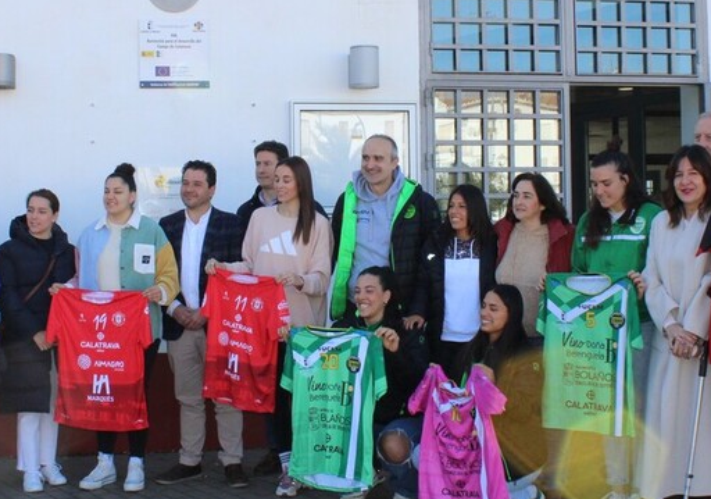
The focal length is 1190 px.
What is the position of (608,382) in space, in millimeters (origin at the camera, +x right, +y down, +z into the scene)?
(1360, 715, 6396)

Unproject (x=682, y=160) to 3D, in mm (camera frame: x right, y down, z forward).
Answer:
(1706, -464, 6192)

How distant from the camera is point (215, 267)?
24.4ft

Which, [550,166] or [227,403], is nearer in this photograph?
[227,403]

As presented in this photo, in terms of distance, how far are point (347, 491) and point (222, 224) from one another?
1975 mm

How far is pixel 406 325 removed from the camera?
7.08m

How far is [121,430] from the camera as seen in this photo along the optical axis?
7.70 m

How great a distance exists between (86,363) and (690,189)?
3862 mm

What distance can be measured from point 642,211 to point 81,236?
3597 mm

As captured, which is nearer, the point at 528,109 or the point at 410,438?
the point at 410,438

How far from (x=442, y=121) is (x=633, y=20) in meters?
1.81

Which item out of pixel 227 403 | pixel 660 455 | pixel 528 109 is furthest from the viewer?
pixel 528 109

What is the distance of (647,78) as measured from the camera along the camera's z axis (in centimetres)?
956

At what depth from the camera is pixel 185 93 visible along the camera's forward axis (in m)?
8.77

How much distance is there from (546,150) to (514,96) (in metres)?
0.51

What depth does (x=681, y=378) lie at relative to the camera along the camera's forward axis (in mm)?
6310

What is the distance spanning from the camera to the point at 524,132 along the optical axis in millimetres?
9442

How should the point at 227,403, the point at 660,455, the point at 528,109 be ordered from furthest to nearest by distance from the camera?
the point at 528,109 → the point at 227,403 → the point at 660,455

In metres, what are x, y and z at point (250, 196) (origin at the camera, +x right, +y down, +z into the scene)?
(-0.78, -0.39, 8.84)

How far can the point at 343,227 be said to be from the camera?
24.5 ft

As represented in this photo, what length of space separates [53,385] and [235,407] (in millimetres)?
1209

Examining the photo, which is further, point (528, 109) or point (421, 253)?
point (528, 109)

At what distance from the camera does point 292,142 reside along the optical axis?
348 inches
